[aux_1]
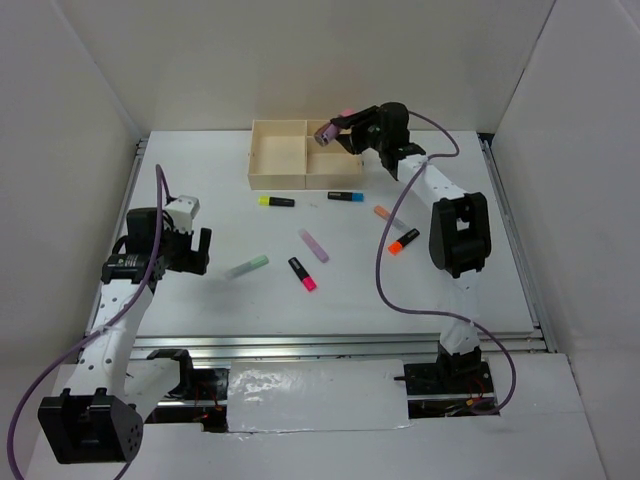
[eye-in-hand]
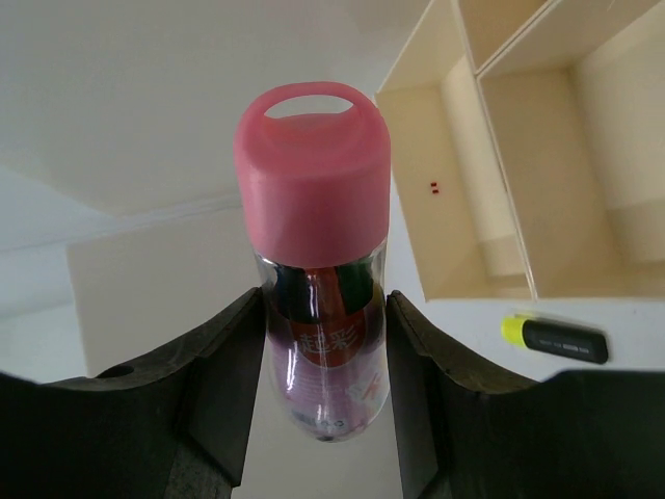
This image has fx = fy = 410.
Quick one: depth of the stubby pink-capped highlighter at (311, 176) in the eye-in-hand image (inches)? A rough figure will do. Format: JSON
{"estimate_in": 4}

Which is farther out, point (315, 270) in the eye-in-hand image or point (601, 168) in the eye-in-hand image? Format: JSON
{"estimate": "point (601, 168) in the eye-in-hand image"}

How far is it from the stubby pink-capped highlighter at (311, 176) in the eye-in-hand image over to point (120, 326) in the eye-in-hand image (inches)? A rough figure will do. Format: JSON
{"estimate_in": 30}

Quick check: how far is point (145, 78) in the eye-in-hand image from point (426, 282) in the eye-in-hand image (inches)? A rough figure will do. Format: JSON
{"estimate_in": 13}

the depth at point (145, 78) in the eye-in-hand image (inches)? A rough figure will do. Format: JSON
{"estimate_in": 14}

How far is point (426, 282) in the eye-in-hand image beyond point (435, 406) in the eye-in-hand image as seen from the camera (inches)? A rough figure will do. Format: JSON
{"estimate_in": 13}

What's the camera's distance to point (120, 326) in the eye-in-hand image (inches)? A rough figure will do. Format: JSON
{"estimate_in": 29}

